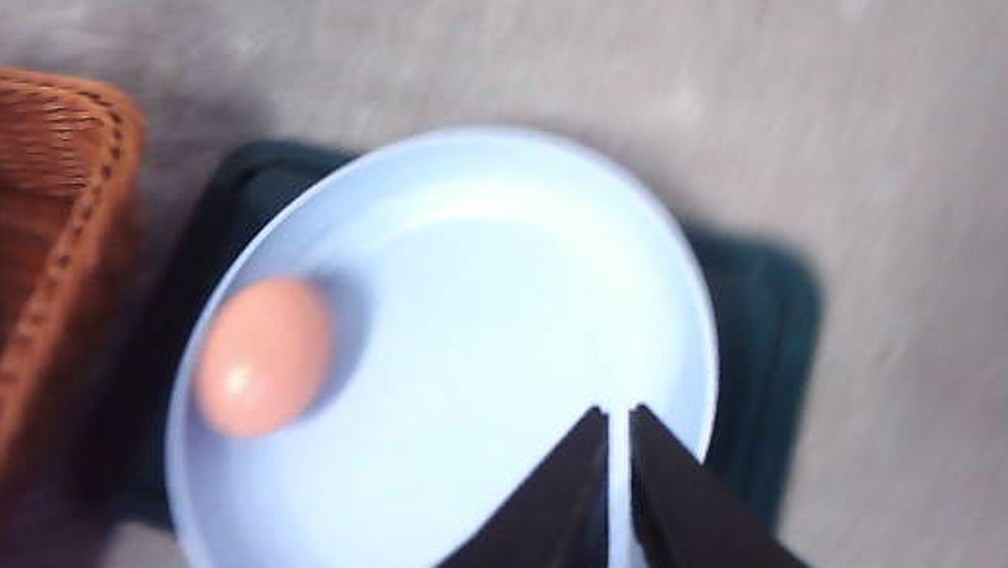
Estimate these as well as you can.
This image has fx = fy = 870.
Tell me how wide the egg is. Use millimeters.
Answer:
The egg: about 43 mm.
